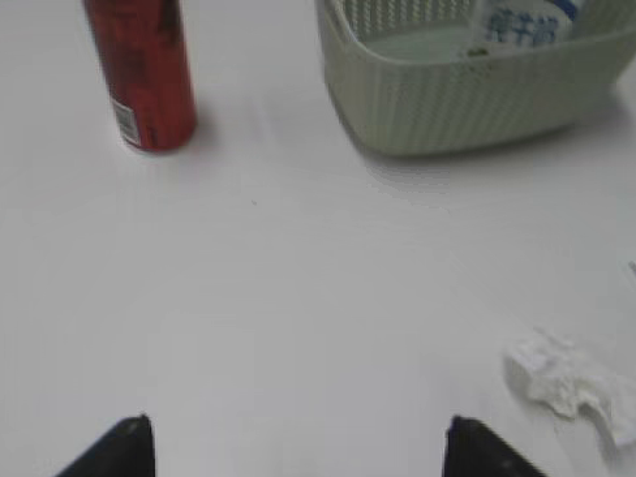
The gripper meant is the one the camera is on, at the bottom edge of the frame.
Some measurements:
> Looking at this frame, how far are the fingertips from the basket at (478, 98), in centimetres? Reply in plain English.
That's about 33.0 cm.
